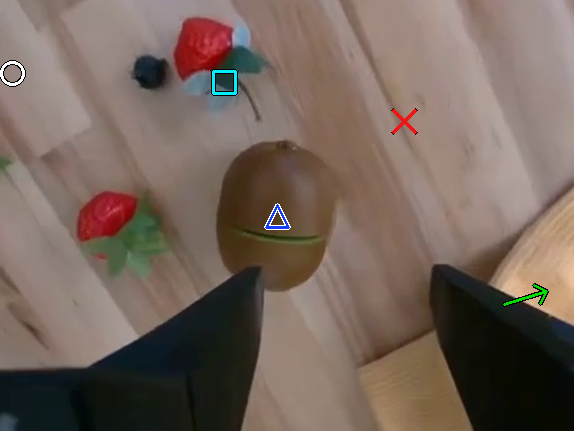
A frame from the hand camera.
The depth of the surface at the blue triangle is 16.5 cm.
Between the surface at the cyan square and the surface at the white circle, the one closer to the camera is the surface at the cyan square.
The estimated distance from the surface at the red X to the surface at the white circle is 19.2 cm.
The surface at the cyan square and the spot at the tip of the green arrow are 17.9 cm apart.
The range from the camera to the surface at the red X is 19.8 cm.
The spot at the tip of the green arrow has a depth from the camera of 19.6 cm.
